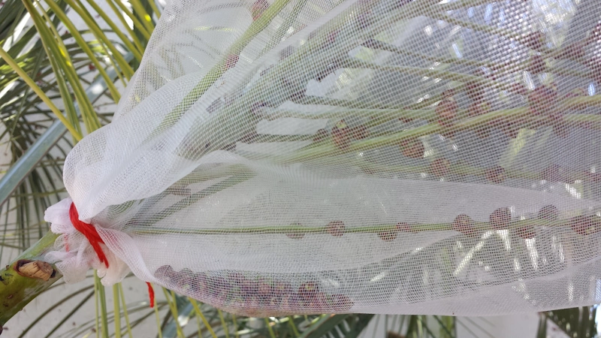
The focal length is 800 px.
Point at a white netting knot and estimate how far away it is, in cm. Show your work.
Location: (79, 249)
Edges: (44, 214), (111, 284)
Size in pixels = √((111 − 44)² + (284 − 214)²) = 97 px
True size ≈ 4.9 cm
Distance from the camera = focal length × true size ÷ size in pixels = 800 × 4.9 ÷ 97 = 40.4 cm
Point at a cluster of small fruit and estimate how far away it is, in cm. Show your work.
Location: (254, 292)
Edges: (155, 276), (351, 306)
Size in pixels = √((351 − 155)² + (306 − 276)²) = 198 px
True size ≈ 10.0 cm
Distance from the camera = focal length × true size ÷ size in pixels = 800 × 10.0 ÷ 198 = 40.4 cm
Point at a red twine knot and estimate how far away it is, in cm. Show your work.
Location: (97, 242)
Edges: (69, 207), (154, 304)
Size in pixels = √((154 − 69)² + (304 − 207)²) = 129 px
True size ≈ 6.5 cm
Distance from the camera = focal length × true size ÷ size in pixels = 800 × 6.5 ÷ 129 = 40.3 cm
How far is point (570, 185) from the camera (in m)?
0.362
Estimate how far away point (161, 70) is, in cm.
40.5
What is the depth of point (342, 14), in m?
0.345
